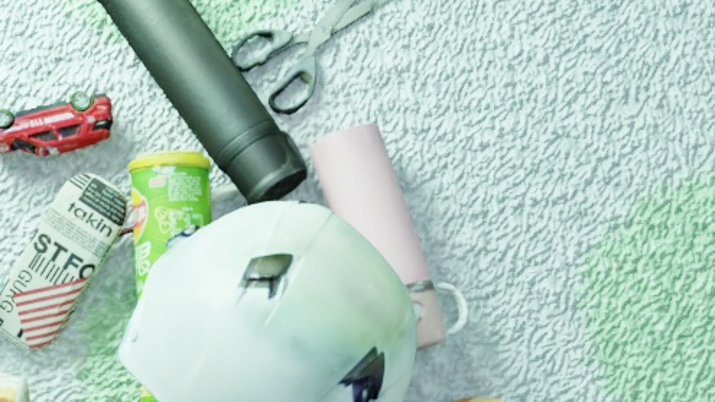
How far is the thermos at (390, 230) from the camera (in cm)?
114.8
